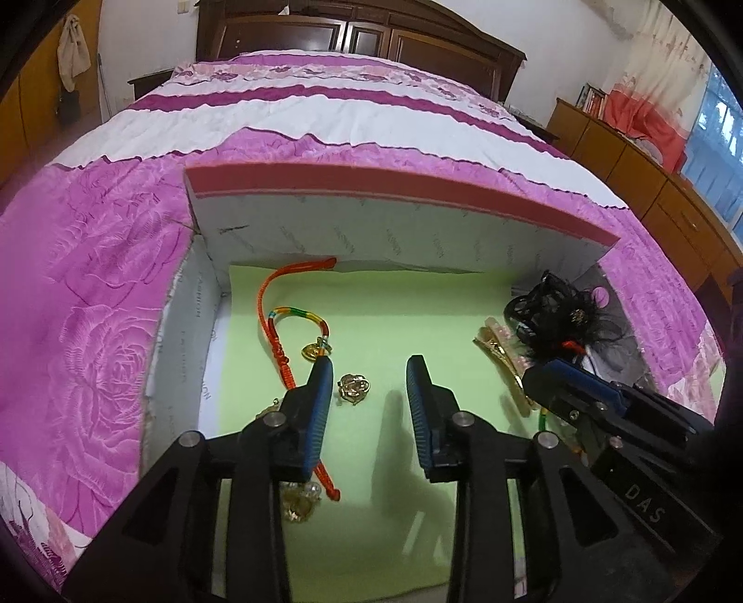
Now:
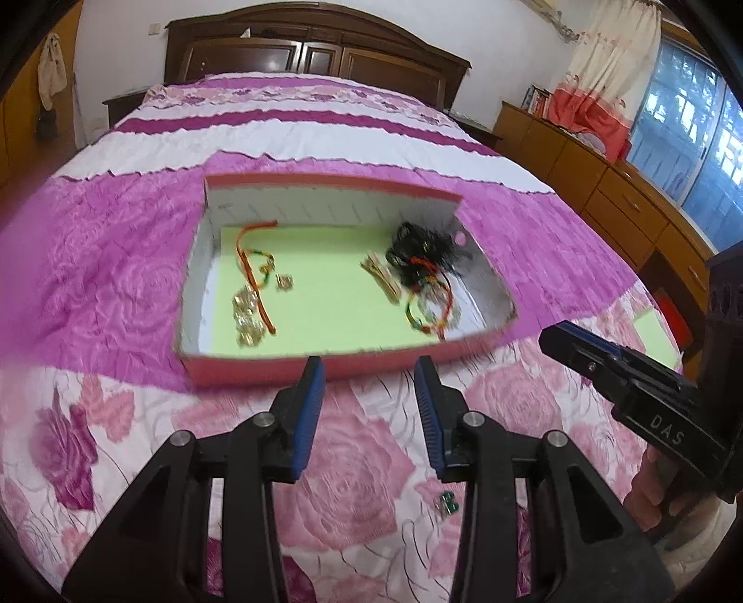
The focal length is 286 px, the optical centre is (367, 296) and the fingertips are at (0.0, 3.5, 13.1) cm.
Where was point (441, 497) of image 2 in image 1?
out of view
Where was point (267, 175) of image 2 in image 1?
[308, 170]
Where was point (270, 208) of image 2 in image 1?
[321, 232]
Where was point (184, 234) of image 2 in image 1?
[172, 266]
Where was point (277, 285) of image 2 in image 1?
[337, 390]
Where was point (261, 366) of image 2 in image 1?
out of view
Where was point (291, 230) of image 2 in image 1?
[362, 274]
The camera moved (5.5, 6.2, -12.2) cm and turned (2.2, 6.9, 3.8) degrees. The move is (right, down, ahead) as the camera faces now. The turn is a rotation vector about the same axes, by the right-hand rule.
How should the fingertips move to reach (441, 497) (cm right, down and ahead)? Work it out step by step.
In image 1: out of view, so can't triangulate
Estimated depth ≈ 15.8 cm
Right of the camera ≈ 5.2 cm
Down from the camera ≈ 14.1 cm
From the fingertips = (right, down, depth) - fingertips = (5.2, 14.1, 15.8) - (0.0, 3.5, 13.1) = (5.2, 10.6, 2.7) cm
Would closing now pinch that exact spot? no
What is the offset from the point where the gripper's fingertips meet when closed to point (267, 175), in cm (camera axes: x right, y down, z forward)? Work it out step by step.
In image 1: (308, 170)
Lens distortion: too large to triangulate
Estimated depth ≈ 22.5 cm
Right of the camera ≈ -8.8 cm
Down from the camera ≈ -10.6 cm
From the fingertips = (right, down, depth) - fingertips = (-8.8, -10.6, 22.5) - (0.0, 3.5, 13.1) = (-8.8, -14.1, 9.4) cm
Would closing now pinch that exact spot? no
